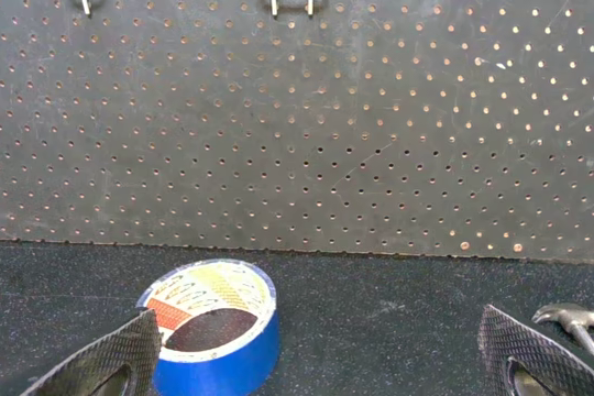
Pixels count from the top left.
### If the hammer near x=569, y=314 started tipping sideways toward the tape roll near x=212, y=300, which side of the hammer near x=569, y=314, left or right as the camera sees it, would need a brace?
left

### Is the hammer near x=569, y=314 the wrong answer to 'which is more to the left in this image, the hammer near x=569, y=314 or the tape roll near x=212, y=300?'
yes

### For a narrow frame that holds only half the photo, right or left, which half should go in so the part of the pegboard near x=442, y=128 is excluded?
left

